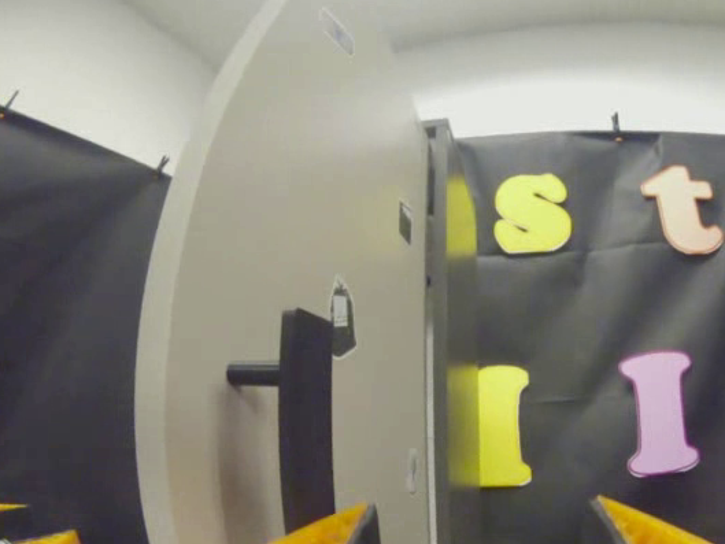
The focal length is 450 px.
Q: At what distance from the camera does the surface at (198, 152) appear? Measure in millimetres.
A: Around 183 millimetres
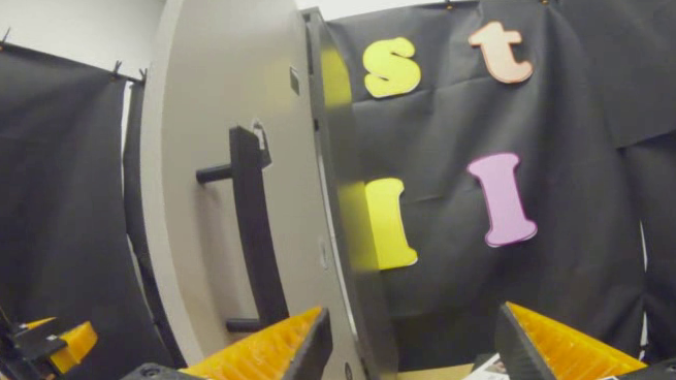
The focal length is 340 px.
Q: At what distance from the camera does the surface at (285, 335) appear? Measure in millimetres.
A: Around 128 millimetres
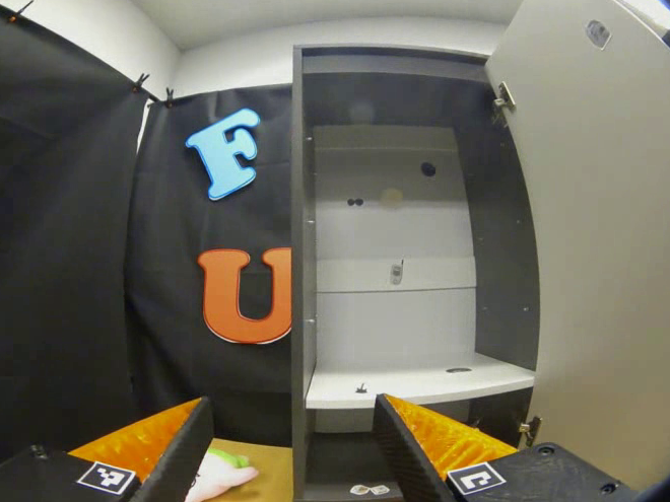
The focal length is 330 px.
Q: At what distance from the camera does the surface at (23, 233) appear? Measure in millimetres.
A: Around 509 millimetres
